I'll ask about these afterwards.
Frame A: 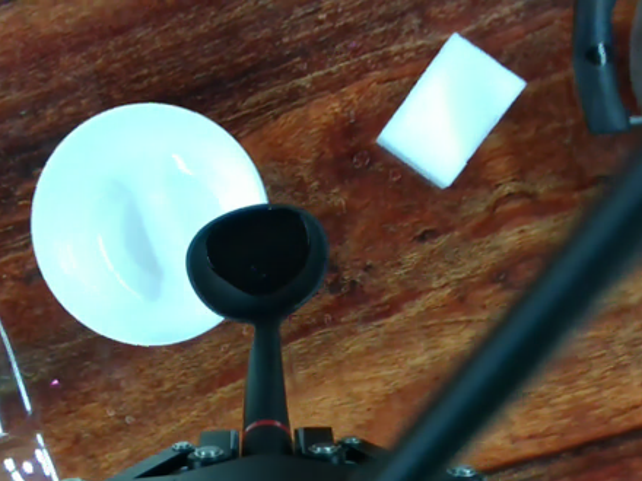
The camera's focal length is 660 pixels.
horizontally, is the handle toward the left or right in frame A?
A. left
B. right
B
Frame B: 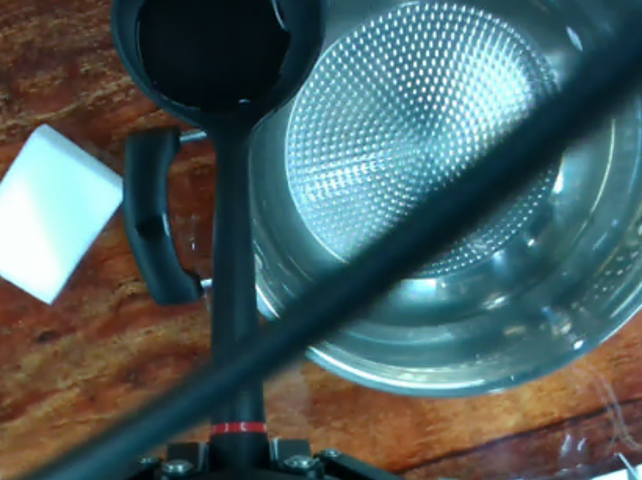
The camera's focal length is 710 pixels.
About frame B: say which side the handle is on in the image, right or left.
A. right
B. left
B
